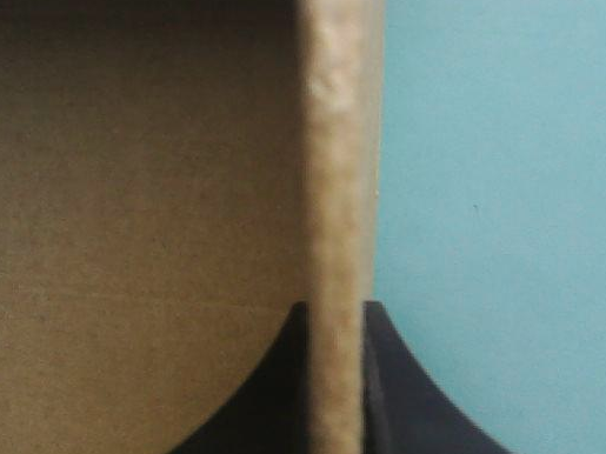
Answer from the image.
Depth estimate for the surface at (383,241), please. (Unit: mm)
443 mm

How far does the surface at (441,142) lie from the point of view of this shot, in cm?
46 cm

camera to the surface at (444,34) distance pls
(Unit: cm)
48 cm

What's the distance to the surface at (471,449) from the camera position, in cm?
7 cm

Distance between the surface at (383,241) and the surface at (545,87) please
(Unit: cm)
18 cm

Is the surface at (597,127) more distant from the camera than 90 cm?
no

